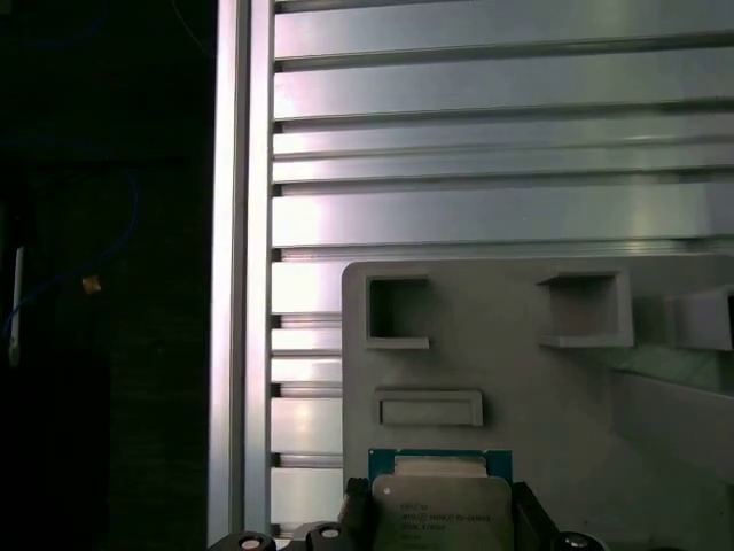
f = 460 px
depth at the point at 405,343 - 239 millimeters
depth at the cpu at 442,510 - 142 millimeters
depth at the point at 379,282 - 256 millimeters
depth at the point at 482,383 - 255 millimeters
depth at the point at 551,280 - 249 millimeters
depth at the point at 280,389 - 266 millimeters
